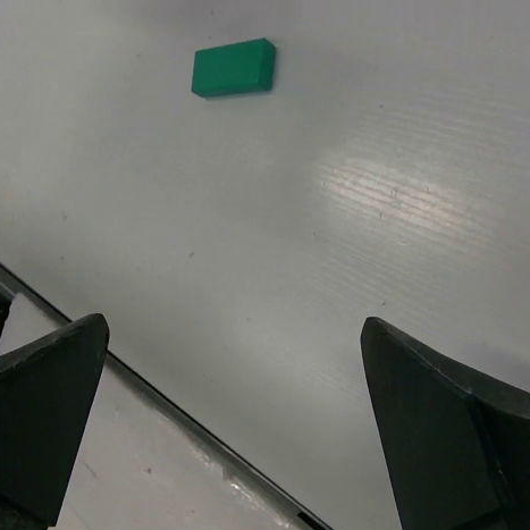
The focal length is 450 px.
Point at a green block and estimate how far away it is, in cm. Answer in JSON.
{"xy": [235, 68], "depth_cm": 29.5}
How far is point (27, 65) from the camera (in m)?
0.47
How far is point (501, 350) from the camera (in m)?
0.22
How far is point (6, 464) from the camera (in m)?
0.09
